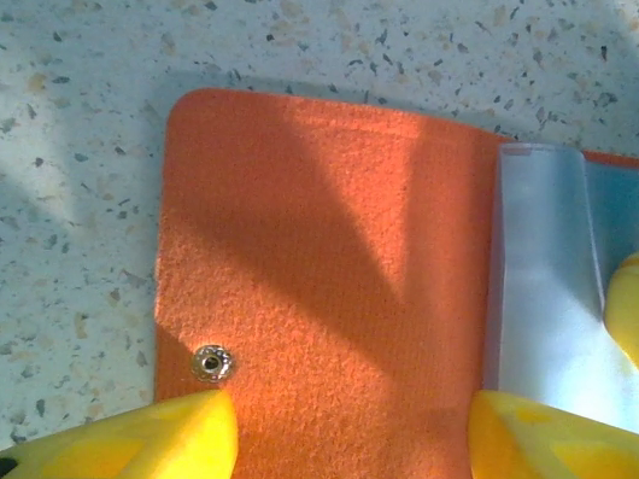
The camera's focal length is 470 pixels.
Q: Estimate how far from the lens the surface at (397, 6) is. Reply in plain English.
A: The surface at (397, 6) is at a depth of 10.4cm.
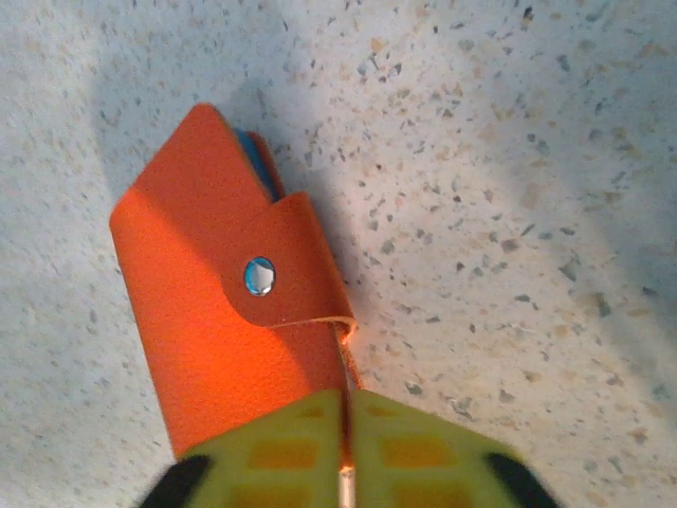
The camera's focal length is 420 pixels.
Q: Estimate how far from the lens the surface at (310, 411) is. Reply in plain English.
A: The surface at (310, 411) is at a depth of 8.0cm.
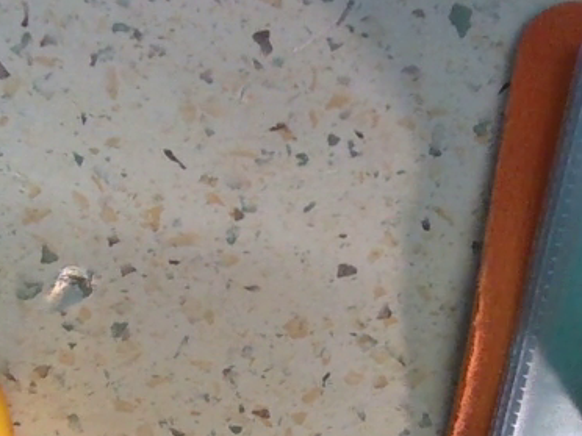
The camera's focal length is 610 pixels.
Q: Estimate how far from the lens the surface at (373, 61) is. Reply in plain English.
A: The surface at (373, 61) is at a depth of 8.5cm.
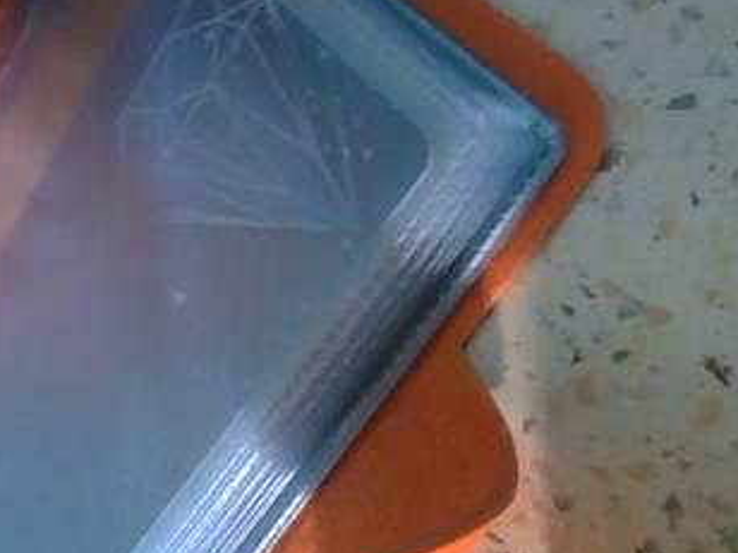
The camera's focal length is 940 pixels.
Q: Estimate how far from the lens the surface at (379, 403) is. Reply in plain English.
A: The surface at (379, 403) is at a depth of 10.2cm.
